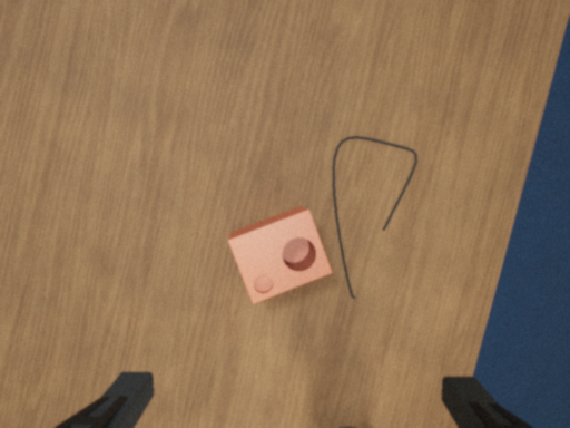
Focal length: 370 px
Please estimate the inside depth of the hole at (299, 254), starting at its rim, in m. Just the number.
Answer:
0.04
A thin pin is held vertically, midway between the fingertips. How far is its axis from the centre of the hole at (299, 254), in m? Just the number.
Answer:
0.03
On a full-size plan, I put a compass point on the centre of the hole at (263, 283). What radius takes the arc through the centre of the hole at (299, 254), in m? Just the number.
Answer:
0.04
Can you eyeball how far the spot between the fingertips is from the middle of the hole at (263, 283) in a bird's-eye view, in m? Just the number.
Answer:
0.03
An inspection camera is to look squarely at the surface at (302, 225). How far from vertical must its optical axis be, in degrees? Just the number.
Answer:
0
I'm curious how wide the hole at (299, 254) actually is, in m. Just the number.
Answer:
0.03
